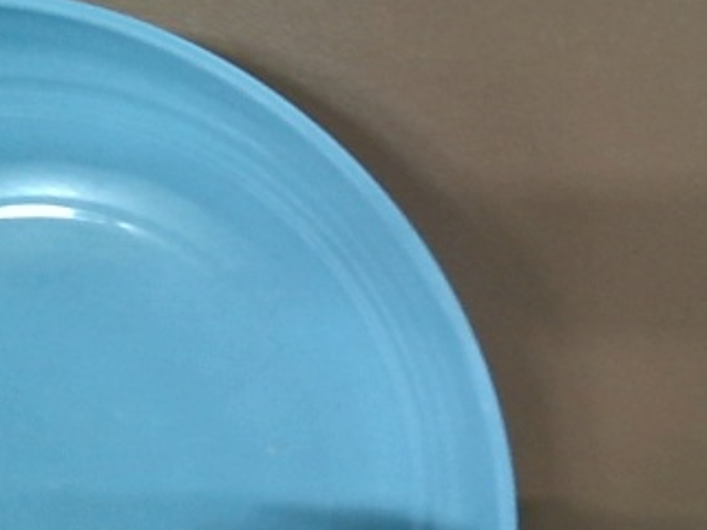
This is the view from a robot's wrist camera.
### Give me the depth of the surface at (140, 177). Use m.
Roughly 0.175 meters.

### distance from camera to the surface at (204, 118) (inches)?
Estimated at 6.5 inches.

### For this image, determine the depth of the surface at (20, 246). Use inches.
The depth is 7.2 inches.

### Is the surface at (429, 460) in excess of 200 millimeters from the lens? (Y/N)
N

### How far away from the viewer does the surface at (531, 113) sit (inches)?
It's about 6.6 inches away.

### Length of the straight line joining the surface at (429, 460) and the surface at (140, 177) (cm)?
Roughly 7.9 centimeters.

